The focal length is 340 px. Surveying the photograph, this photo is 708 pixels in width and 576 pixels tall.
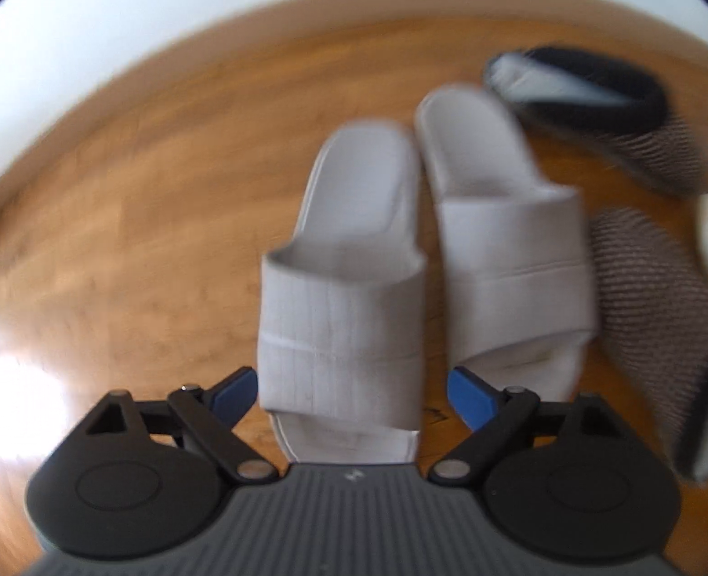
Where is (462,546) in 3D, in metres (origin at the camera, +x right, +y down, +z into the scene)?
(0.017, 0.040, 0.040)

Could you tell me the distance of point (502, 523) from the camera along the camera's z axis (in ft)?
0.141

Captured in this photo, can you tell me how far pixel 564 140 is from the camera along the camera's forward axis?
201 millimetres

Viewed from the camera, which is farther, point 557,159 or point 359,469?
point 557,159

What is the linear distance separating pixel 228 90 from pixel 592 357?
366 millimetres

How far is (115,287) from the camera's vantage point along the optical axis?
0.236 m

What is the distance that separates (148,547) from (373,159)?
8.84 inches

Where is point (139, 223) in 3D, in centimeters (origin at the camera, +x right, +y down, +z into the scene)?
(-18.5, -5.7, 24.7)

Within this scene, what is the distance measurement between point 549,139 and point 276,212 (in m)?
0.207

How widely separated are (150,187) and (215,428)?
0.865ft

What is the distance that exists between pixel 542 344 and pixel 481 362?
36mm

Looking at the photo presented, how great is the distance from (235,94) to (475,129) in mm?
214

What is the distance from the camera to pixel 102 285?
240mm

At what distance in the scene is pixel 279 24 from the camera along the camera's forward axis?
0.259 metres

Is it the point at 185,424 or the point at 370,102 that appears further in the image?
the point at 370,102

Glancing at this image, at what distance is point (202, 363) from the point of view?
0.205m

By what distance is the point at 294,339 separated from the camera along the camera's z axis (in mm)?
164

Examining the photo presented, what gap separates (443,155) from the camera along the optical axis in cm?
20.3

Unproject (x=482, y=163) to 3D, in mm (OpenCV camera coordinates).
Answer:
(83, -81, 198)

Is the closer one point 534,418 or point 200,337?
point 534,418

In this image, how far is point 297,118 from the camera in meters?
0.240
